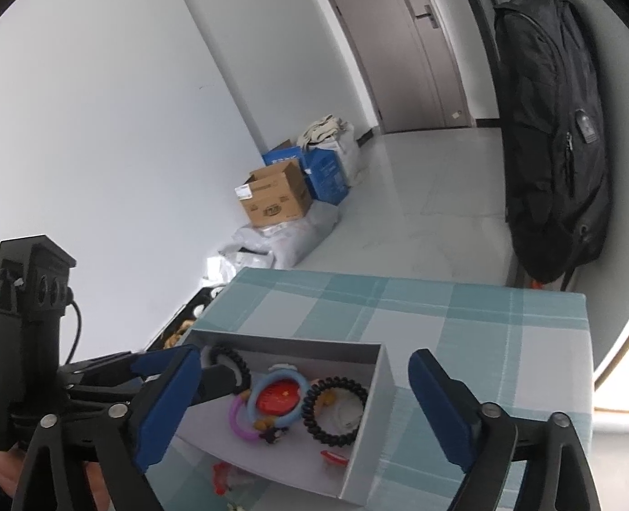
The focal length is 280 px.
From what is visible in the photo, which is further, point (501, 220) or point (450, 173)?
point (450, 173)

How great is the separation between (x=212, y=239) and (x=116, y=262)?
1.425 feet

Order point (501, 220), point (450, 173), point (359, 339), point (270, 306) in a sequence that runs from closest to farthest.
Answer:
point (359, 339)
point (270, 306)
point (501, 220)
point (450, 173)

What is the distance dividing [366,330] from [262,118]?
141.3 cm

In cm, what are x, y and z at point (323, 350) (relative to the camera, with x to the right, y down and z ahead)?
(0.7, 6.5, 18.4)

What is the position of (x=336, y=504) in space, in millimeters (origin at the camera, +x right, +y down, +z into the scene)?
(16, 160, 127)

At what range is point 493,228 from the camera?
884mm

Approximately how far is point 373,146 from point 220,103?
1.36m

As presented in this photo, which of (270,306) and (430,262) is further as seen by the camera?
(430,262)

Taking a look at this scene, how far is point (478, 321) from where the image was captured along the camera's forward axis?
0.20 m

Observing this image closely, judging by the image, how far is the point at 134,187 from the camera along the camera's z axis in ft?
2.83

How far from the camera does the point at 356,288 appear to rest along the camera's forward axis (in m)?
0.30

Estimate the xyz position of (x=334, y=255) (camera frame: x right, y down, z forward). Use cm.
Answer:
(7.9, 0.1, 110.0)

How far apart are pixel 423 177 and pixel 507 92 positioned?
1.15 m

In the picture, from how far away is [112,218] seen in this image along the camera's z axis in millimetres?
808

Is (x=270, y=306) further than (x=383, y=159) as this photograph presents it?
No

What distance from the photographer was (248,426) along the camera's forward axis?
19.0cm

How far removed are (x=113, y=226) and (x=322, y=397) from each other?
97.8 cm

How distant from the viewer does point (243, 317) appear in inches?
12.73

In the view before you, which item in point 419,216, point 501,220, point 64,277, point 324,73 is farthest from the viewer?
point 324,73

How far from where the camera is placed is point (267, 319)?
0.31 meters

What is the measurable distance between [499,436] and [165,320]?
1173mm

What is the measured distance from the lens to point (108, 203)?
78.6cm
